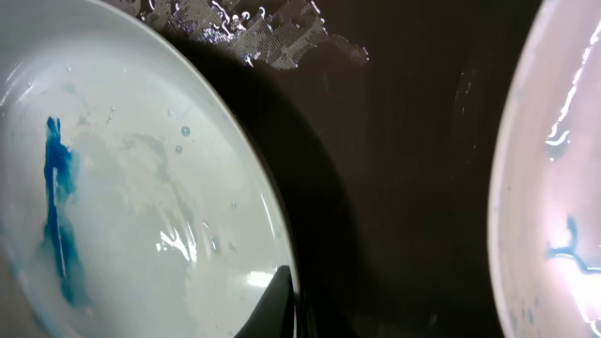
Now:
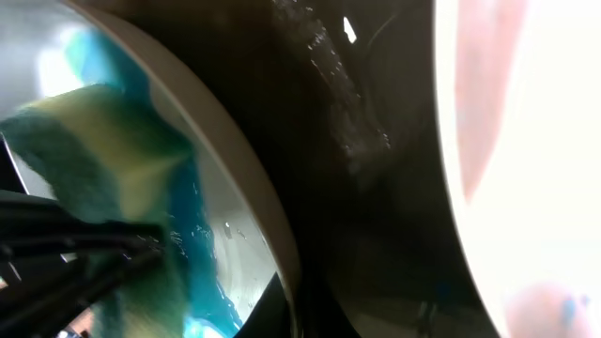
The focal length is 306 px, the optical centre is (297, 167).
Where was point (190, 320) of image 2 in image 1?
out of view
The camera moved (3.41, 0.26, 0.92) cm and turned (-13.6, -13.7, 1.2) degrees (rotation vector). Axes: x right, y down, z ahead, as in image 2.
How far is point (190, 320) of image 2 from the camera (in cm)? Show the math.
Match in image 1: out of view, so can't triangulate
Estimated depth ≈ 14.1 cm
